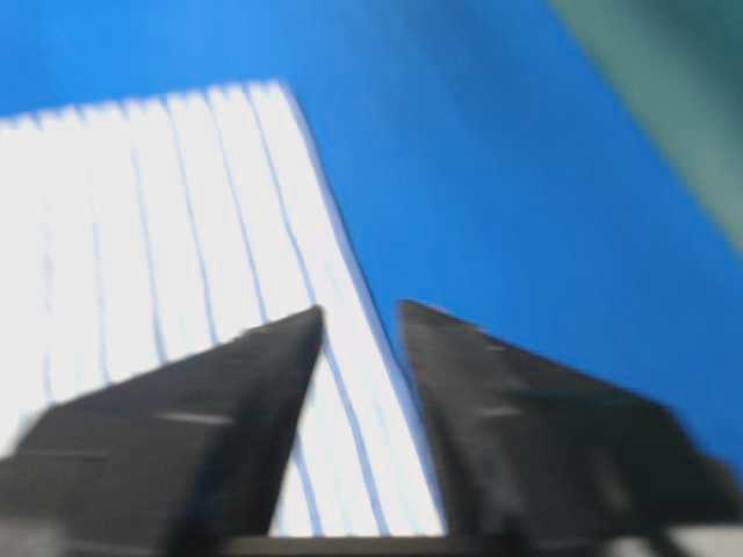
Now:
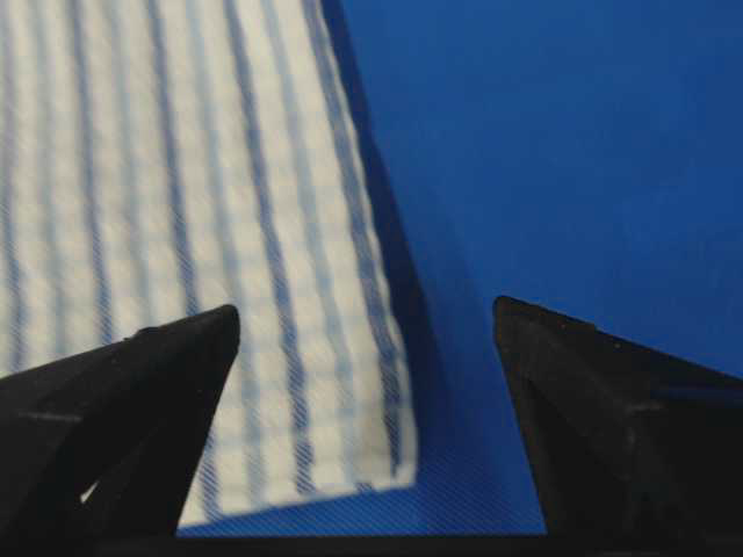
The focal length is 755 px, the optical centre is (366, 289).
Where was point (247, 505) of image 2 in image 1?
out of view
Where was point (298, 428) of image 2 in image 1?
out of view
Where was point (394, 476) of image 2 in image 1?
out of view
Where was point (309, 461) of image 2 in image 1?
out of view
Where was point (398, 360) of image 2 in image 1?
out of view
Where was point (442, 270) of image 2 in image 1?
out of view
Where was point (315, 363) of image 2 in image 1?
out of view
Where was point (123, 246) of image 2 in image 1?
out of view
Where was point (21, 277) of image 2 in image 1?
out of view
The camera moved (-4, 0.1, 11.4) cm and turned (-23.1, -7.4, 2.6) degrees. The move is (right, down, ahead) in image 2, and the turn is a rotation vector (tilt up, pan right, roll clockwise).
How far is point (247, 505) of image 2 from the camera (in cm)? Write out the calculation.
In image 1: out of view, so can't triangulate
Depth by eye ≈ 20.1 cm
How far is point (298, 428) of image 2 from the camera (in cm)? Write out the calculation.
In image 1: out of view, so can't triangulate
Depth by eye ≈ 20.4 cm
